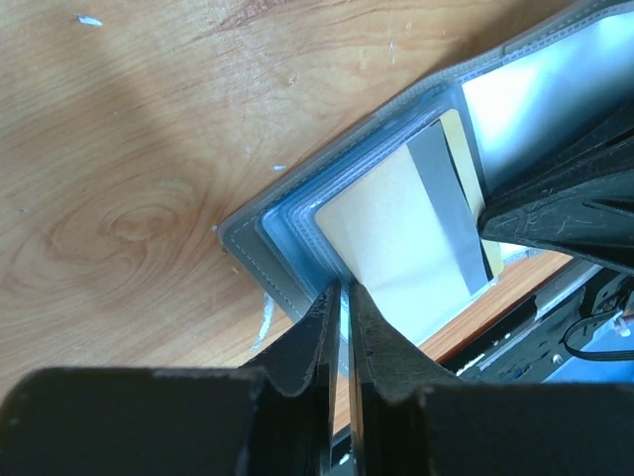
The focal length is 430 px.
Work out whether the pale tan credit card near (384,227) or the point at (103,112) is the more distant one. pale tan credit card near (384,227)
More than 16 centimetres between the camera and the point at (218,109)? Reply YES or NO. NO
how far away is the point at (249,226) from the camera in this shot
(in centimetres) 12.6
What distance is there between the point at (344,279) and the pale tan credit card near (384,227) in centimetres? 2.2
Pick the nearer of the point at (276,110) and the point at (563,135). point at (276,110)
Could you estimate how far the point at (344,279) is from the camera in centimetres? 14.3
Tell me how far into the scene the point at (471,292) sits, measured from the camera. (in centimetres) 18.1
